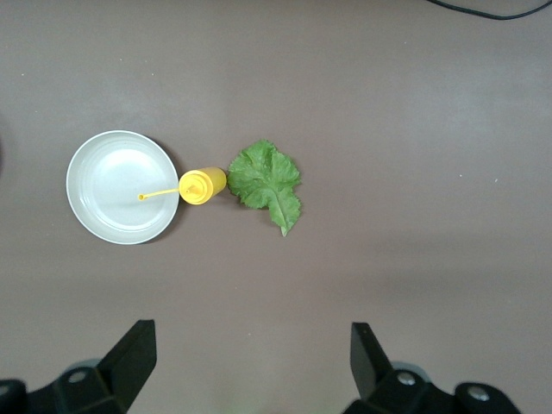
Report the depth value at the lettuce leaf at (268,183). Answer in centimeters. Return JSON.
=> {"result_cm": 58.5}
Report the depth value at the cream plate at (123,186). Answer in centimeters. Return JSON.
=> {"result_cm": 59.5}
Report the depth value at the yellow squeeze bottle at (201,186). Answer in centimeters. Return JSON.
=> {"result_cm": 44.7}
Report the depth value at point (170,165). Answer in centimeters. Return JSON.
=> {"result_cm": 57.0}
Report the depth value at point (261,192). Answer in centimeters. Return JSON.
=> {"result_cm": 58.3}
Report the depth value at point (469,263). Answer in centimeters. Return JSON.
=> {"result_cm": 61.7}
